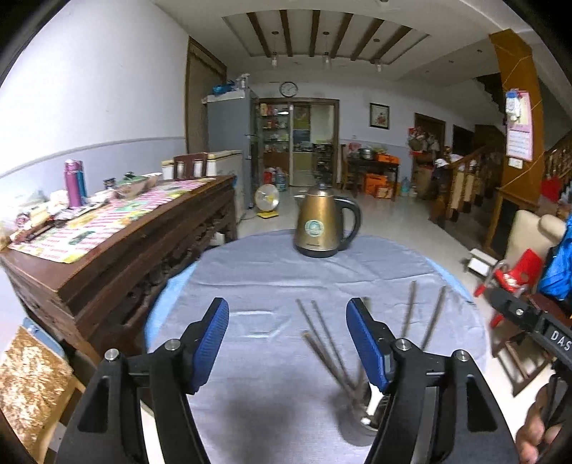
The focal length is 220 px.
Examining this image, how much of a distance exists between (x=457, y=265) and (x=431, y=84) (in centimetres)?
456.0

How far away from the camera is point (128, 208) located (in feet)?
1.80

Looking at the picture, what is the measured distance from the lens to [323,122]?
14.222 feet

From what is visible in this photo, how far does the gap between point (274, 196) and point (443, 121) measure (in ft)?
15.39

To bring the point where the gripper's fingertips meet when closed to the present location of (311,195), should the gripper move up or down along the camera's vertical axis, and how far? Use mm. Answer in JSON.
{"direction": "up", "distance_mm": 188}

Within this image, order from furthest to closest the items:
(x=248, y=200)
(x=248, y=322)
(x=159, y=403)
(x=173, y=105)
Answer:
(x=248, y=200), (x=173, y=105), (x=248, y=322), (x=159, y=403)

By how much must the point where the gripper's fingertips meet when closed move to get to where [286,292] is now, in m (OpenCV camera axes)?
(0.002, 0.084, 0.416)

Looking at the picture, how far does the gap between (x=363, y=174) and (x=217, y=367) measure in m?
4.56

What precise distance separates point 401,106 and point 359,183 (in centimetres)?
219.6

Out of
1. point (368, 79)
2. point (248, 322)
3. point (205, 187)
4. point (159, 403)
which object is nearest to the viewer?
point (159, 403)

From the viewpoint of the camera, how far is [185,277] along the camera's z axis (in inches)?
22.93

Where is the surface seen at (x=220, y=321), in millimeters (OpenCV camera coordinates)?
(-36, 41, 111)

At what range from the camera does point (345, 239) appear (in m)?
0.71

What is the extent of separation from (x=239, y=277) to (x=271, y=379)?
1.071 feet

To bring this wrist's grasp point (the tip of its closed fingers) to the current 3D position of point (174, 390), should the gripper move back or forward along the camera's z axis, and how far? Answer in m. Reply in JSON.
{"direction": "back", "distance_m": 0.075}

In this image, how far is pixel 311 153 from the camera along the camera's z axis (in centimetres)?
475.6

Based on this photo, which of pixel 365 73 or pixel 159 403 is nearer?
pixel 159 403

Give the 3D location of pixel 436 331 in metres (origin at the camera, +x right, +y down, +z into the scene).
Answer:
(0.345, 0.196, 0.386)

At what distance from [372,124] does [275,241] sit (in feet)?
14.96

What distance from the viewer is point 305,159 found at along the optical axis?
482.0 cm

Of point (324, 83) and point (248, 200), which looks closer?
point (248, 200)

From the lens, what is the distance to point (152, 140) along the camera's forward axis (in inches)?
63.63

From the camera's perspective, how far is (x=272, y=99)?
3955 mm

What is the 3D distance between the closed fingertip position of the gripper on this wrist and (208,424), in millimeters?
284

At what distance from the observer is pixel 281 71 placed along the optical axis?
11.827ft

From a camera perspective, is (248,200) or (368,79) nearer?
(248,200)

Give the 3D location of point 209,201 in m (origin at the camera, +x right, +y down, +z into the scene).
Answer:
(-0.297, -0.173, 0.812)
